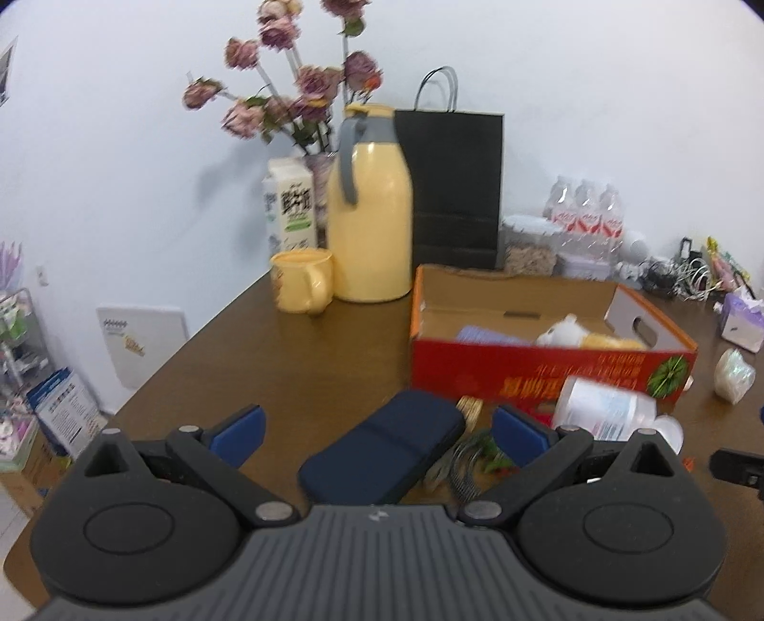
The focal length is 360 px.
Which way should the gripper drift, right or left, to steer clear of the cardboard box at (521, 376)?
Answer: left
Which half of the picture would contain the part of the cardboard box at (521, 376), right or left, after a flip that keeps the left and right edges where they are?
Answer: right
